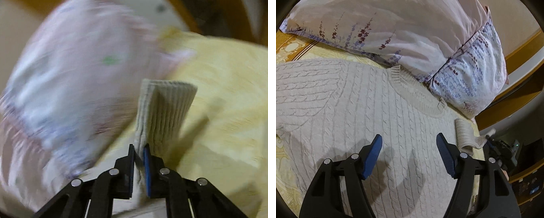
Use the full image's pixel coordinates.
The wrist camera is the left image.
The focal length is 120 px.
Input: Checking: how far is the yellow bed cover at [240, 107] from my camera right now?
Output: 12.3 centimetres
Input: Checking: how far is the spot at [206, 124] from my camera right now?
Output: 15.2 centimetres
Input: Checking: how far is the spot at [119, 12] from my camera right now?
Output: 21.8 centimetres
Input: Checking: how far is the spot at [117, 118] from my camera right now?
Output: 26.0 centimetres
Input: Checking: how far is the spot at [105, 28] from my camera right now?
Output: 20.4 centimetres
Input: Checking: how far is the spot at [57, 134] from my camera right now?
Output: 24.0 centimetres
